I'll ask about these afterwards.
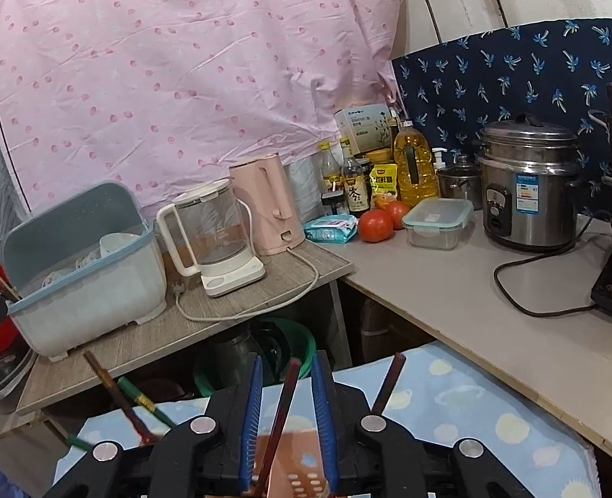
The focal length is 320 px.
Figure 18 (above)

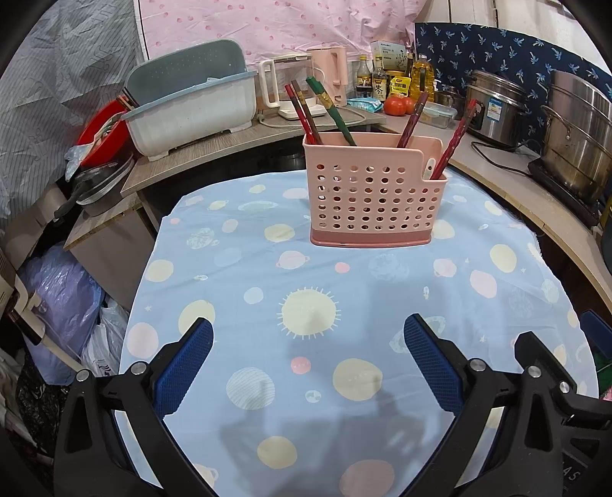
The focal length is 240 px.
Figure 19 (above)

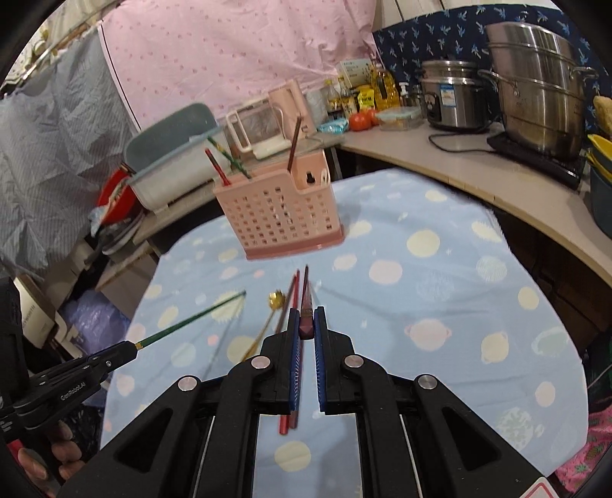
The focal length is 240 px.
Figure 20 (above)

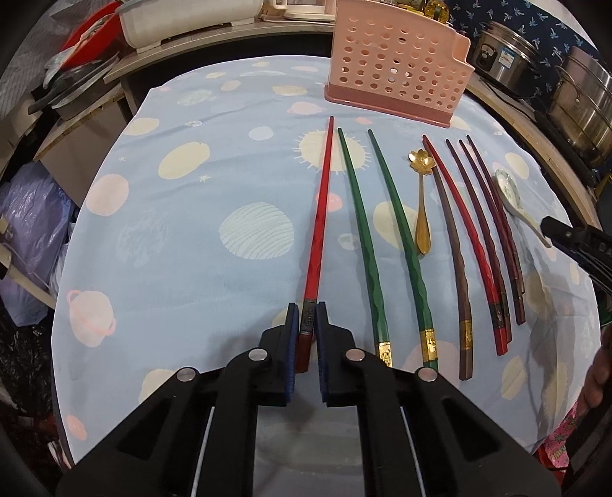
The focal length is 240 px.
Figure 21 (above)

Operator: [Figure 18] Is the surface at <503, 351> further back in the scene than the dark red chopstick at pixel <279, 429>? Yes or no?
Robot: yes
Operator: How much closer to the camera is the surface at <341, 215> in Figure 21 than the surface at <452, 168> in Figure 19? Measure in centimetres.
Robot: 34.1 centimetres
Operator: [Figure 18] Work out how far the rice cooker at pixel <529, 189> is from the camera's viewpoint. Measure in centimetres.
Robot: 51.2 centimetres
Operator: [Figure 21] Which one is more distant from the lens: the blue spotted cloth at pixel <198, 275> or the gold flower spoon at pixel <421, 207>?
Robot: the gold flower spoon
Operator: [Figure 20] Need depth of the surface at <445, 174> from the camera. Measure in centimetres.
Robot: 41.6 centimetres
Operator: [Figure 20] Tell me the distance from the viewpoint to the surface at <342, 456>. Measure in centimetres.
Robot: 15.4 centimetres
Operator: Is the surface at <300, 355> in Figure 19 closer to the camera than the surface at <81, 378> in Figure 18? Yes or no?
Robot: yes
